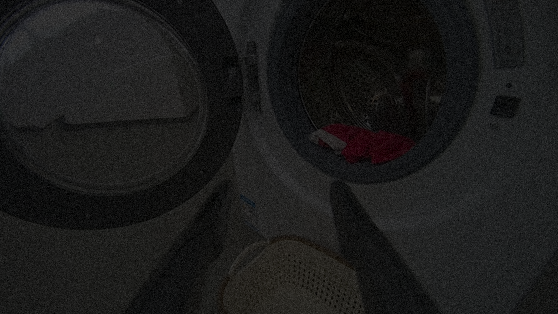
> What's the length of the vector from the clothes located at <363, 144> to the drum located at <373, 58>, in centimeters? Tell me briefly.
Roughly 36.5cm in a straight line.
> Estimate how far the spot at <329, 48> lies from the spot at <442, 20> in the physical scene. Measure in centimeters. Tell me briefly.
~50.8cm
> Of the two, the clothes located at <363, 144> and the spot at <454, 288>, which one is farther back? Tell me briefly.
That's the clothes located at <363, 144>.
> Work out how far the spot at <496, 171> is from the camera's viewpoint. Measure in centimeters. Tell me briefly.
Looks like 28.8cm.
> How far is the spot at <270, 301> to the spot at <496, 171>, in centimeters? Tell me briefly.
roughly 49.7cm
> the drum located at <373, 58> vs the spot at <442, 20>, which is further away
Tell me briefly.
The drum located at <373, 58> is farther.
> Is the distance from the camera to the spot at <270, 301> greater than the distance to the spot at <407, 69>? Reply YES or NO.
NO
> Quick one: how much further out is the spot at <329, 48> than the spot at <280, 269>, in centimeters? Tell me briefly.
Depth difference is 19.0cm.
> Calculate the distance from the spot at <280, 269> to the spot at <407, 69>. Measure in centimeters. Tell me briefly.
Around 59.6cm, point to point.
